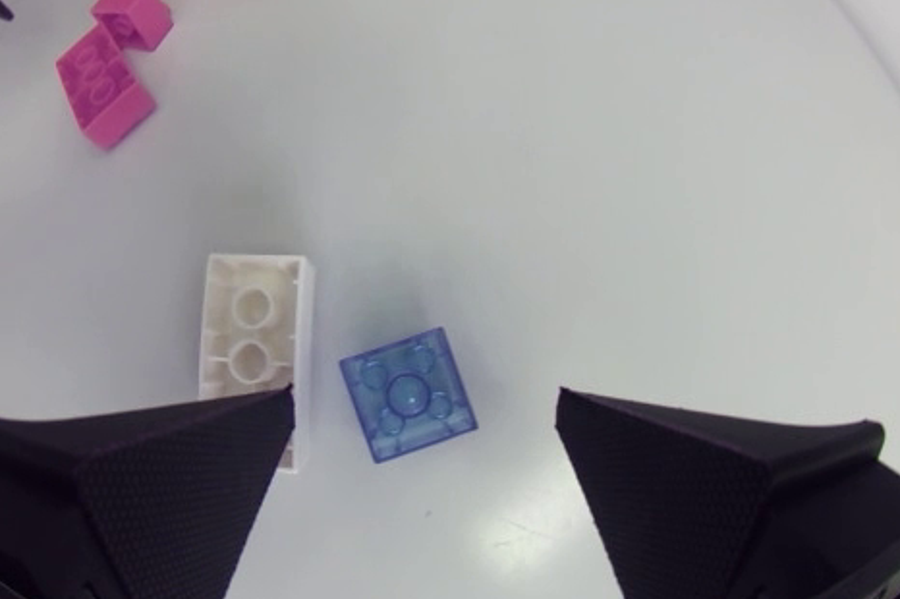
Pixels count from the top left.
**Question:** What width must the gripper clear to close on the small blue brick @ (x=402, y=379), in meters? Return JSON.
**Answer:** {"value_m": 0.031}

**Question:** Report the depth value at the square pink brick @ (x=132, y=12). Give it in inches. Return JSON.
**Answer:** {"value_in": 5.1}

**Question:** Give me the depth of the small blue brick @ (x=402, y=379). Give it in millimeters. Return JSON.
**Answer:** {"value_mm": 125}

